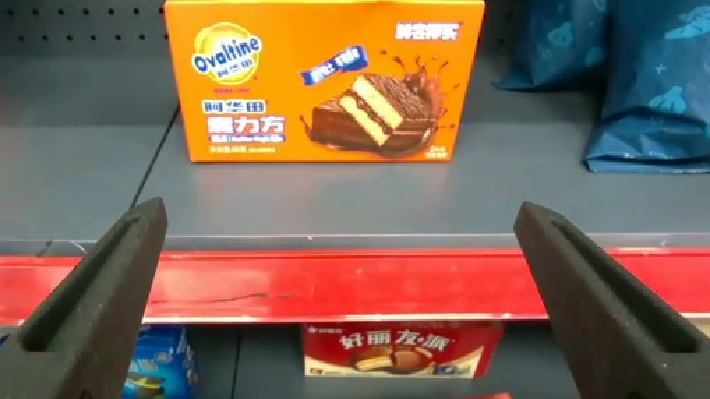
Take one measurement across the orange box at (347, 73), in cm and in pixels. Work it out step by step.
Actual span ≈ 18.2 cm
Opposite edges: (176, 73), (469, 73)
Span in pixels = 469 − 176 = 293 px
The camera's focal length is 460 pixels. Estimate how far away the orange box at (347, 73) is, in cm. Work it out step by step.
Depth = focal length × actual span / span in pixels = 460 × 18.2 / 293 = 28.6 cm
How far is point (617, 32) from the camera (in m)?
0.333
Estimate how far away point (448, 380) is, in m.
0.647
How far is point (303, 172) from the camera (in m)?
0.309
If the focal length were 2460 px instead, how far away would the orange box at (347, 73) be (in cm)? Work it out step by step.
Depth = focal length × actual span / span in pixels = 2460 × 18.2 / 293 = 152.8 cm
